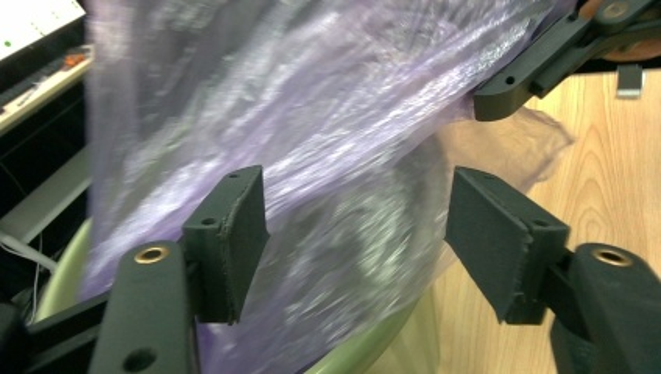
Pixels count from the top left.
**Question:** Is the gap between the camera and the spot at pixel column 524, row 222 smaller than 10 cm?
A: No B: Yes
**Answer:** B

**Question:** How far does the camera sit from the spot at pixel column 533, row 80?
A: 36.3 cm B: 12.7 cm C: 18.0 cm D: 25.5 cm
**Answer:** B

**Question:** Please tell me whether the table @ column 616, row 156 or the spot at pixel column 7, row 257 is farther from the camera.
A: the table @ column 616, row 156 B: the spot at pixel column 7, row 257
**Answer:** B

